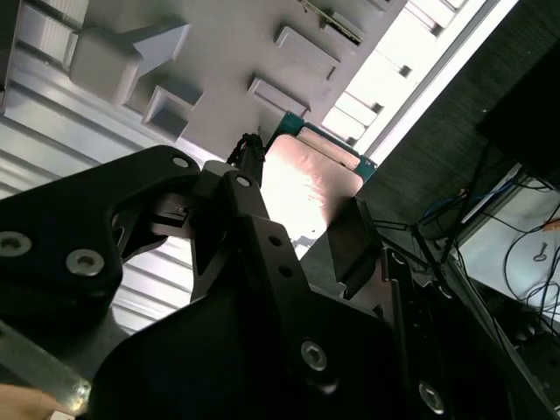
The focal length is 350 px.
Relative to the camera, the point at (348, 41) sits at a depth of 27.0 cm.
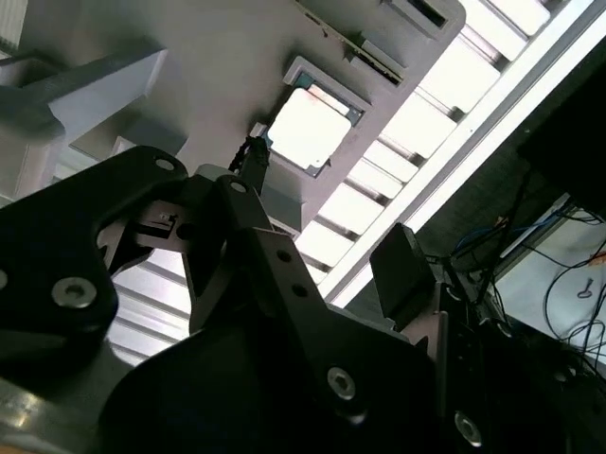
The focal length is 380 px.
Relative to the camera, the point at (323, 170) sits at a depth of 25.4 cm.
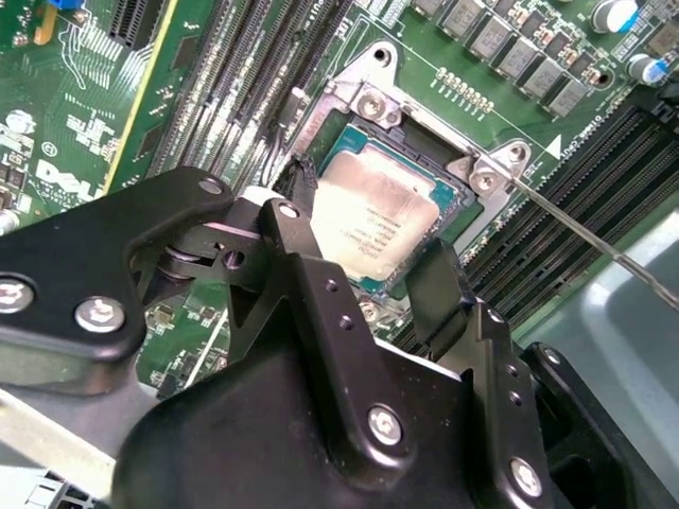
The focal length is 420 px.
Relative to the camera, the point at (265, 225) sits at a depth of 11.2 cm.
